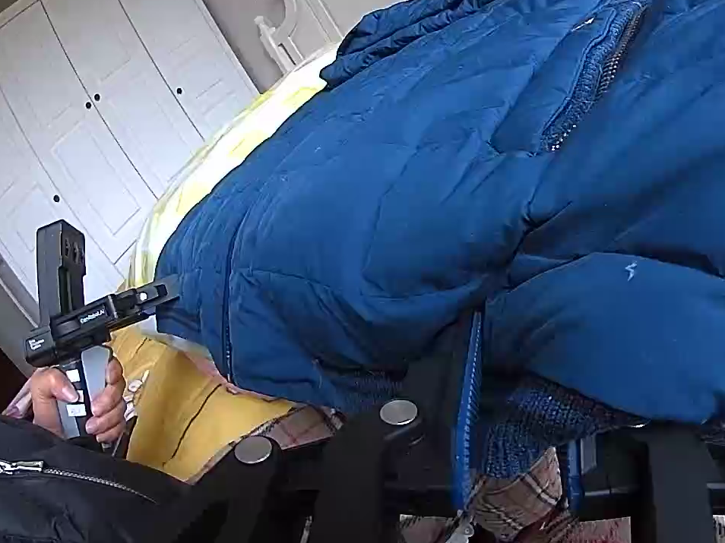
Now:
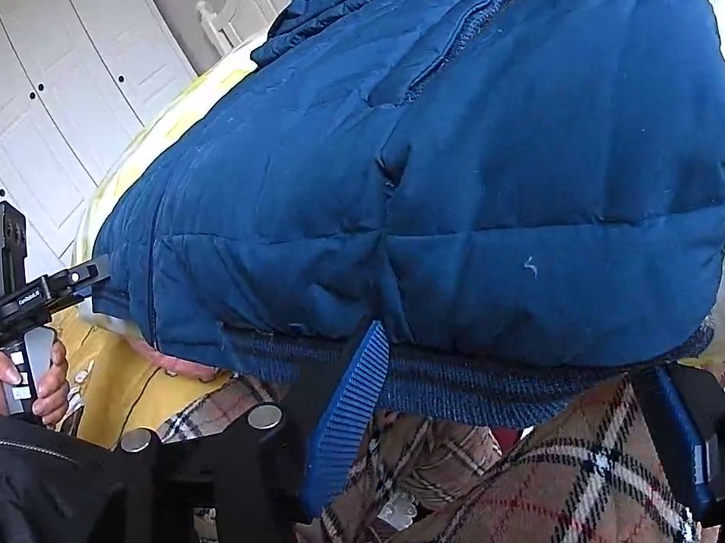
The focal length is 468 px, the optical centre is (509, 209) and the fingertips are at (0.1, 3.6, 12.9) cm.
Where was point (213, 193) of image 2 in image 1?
[309, 235]
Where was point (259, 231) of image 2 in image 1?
[374, 283]
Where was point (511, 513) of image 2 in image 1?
out of view
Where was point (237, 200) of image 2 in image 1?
[342, 248]
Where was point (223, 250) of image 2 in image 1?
[327, 298]
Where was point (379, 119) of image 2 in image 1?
[518, 170]
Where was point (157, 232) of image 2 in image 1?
[234, 262]
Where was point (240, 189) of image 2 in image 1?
[345, 236]
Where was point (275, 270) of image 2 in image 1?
[404, 327]
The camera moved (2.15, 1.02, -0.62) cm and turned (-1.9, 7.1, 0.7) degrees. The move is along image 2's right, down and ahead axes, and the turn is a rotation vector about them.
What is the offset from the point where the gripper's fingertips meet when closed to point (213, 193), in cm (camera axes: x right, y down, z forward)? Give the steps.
Same point in image 1: (309, 235)
Lens distortion: too large to triangulate
Estimated depth ≈ 14.4 cm
Right of the camera ≈ -10.7 cm
Down from the camera ≈ -0.6 cm
Offset = (right, down, depth) − fingertips = (-10.7, -0.6, 14.4) − (0.1, 3.6, 12.9) = (-10.8, -4.2, 1.5) cm
Would closing now pinch that exact spot? no
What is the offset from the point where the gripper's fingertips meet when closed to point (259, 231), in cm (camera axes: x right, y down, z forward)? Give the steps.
Same point in image 1: (374, 283)
Lens distortion: too large to triangulate
Estimated depth ≈ 12.2 cm
Right of the camera ≈ -7.3 cm
Down from the camera ≈ 0.6 cm
Offset = (right, down, depth) − fingertips = (-7.3, 0.6, 12.2) − (0.1, 3.6, 12.9) = (-7.4, -3.0, -0.7) cm
Would closing now pinch that exact spot? no
